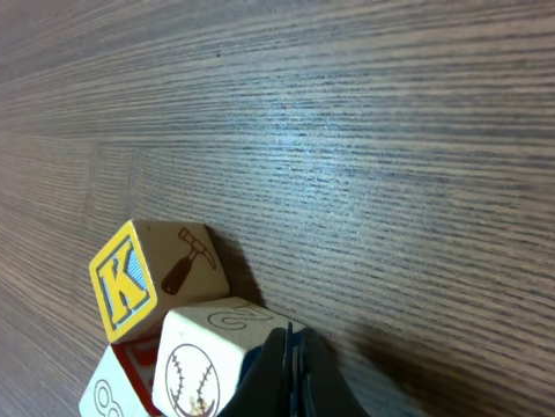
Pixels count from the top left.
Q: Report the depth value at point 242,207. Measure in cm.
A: roughly 13.1 centimeters
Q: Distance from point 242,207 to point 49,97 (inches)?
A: roughly 6.8 inches
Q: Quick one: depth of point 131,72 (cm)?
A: roughly 17.8 centimeters
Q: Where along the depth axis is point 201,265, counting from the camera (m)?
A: roughly 0.127 meters
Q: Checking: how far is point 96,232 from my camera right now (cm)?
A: roughly 18.8 centimeters
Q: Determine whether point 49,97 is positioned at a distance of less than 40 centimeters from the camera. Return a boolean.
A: true
